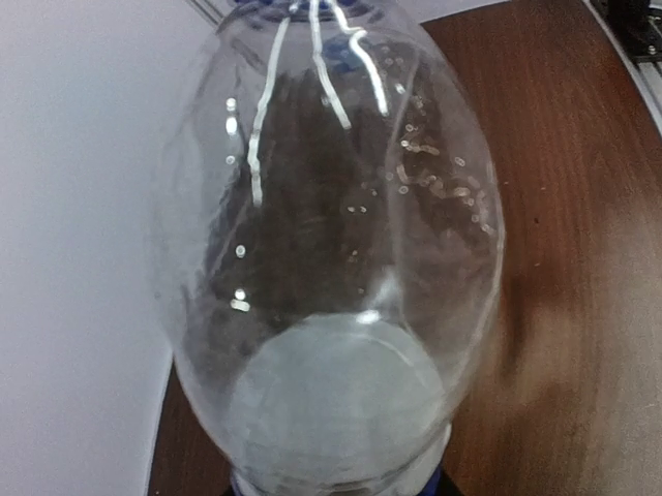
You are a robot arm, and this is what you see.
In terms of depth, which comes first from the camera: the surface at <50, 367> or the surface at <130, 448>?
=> The surface at <50, 367>
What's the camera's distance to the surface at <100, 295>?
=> 46.1cm
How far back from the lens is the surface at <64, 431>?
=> 37.4cm
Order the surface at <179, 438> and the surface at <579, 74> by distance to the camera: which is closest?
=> The surface at <579, 74>
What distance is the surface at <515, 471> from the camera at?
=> 22.5cm
